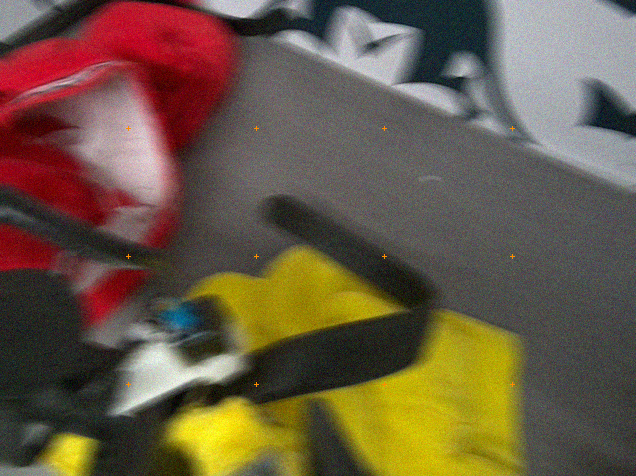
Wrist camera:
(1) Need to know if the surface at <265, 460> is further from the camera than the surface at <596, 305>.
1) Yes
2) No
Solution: 2) No
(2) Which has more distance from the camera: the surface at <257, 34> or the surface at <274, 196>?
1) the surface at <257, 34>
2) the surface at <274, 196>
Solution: 1) the surface at <257, 34>
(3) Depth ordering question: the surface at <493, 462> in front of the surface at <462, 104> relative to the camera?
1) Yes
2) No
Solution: 1) Yes
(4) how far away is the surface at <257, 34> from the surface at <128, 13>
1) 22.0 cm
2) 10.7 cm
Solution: 1) 22.0 cm
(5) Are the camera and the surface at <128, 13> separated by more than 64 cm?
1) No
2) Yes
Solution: 1) No
